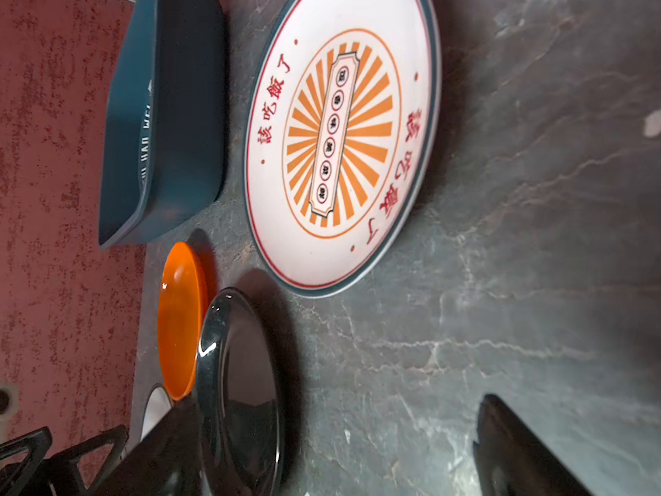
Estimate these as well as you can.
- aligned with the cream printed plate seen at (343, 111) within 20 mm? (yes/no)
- No.
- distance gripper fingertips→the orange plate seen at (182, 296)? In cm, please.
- 35.9 cm in a straight line.
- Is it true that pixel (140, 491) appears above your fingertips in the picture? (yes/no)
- No.
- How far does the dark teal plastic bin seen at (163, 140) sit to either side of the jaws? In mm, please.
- Estimate: 136 mm to the left.
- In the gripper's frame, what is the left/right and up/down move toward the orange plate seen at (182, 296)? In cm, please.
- Go 16.2 cm to the left and 17.9 cm down.
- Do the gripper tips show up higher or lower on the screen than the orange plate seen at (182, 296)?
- The gripper tips are lower in the image.
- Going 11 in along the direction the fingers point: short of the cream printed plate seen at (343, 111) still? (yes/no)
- No.
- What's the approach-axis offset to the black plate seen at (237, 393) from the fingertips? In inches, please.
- 5.5 in.
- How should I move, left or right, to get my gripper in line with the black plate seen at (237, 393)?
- Left, that's it.
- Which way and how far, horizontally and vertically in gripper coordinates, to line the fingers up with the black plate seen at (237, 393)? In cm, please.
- In the gripper's own frame, pointing the fingers straight at the black plate seen at (237, 393) calls for a shift of 7.2 cm to the left and 16.5 cm down.
